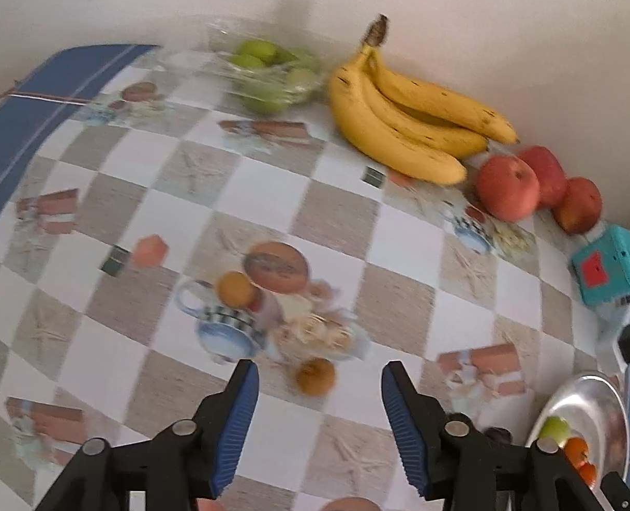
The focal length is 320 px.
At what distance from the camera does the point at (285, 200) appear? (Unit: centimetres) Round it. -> 27 centimetres.
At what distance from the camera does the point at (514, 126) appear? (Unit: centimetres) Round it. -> 35 centimetres.
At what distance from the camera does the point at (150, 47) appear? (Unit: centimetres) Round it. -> 37 centimetres.
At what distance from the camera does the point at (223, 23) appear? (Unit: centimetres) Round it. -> 33 centimetres.
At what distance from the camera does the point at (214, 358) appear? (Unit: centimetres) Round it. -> 21 centimetres.
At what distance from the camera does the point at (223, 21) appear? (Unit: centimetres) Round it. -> 33 centimetres.
